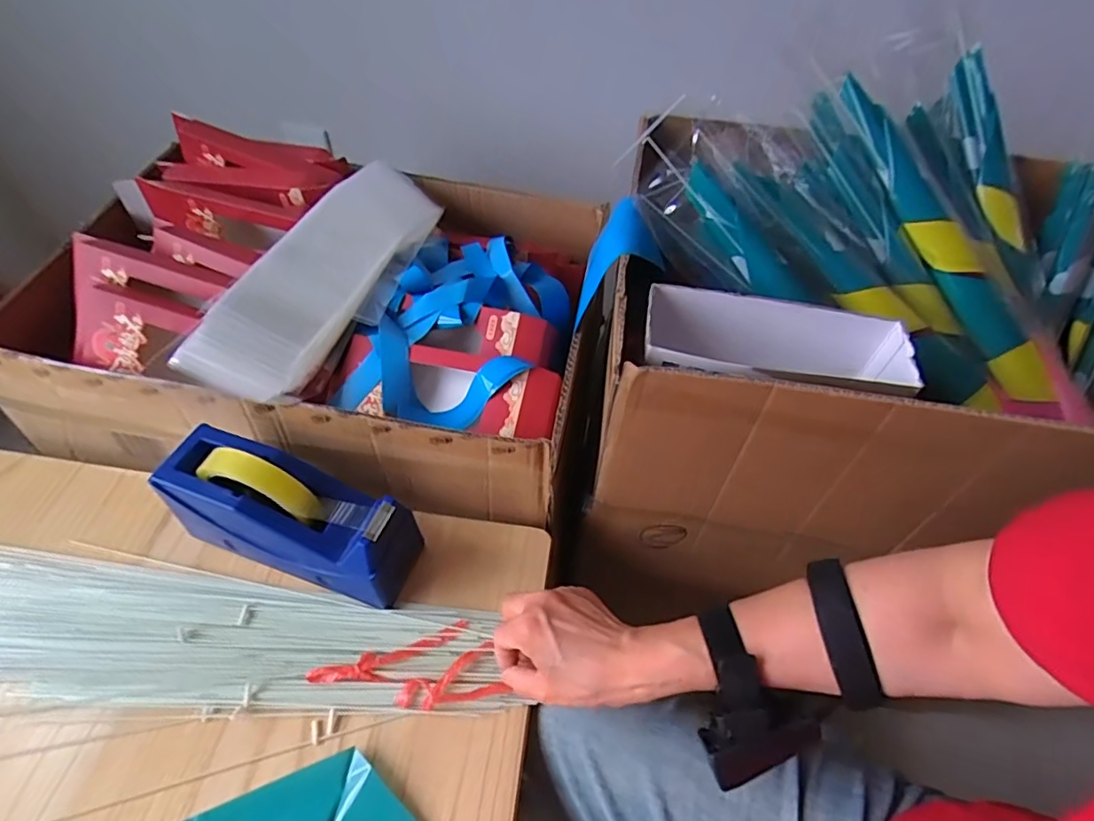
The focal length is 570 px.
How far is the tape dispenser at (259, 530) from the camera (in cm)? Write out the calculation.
Edges: (160, 464), (416, 563)
Real size ≈ 23.0 cm
Size in pixels = √((416 − 160)² + (563 − 464)²) = 274 px
Depth = focal length × real size ÷ size in pixels = 570 × 23.0 ÷ 274 = 47.8 cm
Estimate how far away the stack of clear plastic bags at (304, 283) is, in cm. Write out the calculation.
Edges: (214, 389), (421, 190)
Real size ≈ 29.5 cm
Size in pixels = √((421 − 214)² + (389 − 190)²) = 287 px
Depth = focal length × real size ÷ size in pixels = 570 × 29.5 ÷ 287 = 58.6 cm
